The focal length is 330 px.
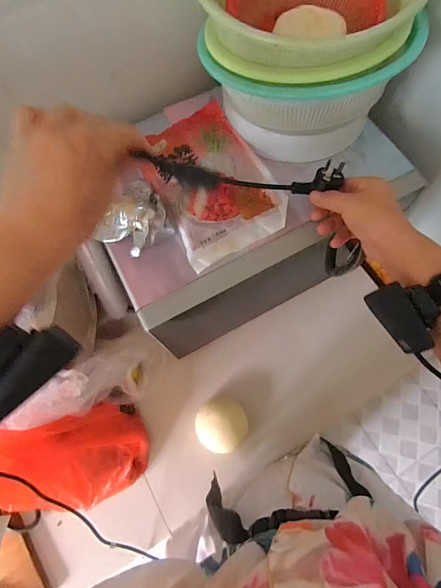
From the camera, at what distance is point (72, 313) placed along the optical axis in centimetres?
57.9

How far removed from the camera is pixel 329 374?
0.67m

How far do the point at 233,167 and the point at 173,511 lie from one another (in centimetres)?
57.3

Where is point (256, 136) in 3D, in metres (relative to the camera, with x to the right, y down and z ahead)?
(0.056, -0.248, 0.518)

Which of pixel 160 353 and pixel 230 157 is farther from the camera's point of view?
pixel 160 353

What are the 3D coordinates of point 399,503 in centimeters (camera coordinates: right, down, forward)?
(24.7, 28.8, 45.1)

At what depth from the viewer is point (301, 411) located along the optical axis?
659 millimetres

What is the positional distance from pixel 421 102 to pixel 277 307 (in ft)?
1.35

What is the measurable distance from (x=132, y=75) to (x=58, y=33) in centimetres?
10.8

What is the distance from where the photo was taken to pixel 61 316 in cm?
55.7

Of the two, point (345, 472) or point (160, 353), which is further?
point (160, 353)

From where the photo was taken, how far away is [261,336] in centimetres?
68.1

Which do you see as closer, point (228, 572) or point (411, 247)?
point (228, 572)

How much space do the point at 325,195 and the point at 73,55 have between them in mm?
392

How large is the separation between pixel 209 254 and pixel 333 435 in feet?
3.75

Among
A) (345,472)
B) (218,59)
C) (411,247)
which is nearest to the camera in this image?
(411,247)

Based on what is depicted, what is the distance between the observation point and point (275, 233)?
43.8 centimetres

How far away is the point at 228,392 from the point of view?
659 mm

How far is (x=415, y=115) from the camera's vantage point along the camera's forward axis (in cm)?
49.9

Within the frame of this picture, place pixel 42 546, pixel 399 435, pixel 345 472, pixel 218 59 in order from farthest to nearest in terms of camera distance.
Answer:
pixel 399 435
pixel 42 546
pixel 345 472
pixel 218 59

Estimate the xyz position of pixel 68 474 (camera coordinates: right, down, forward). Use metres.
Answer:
(-0.242, 0.287, 0.523)

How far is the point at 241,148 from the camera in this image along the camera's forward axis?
0.47 m

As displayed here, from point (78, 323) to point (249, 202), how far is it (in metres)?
0.38
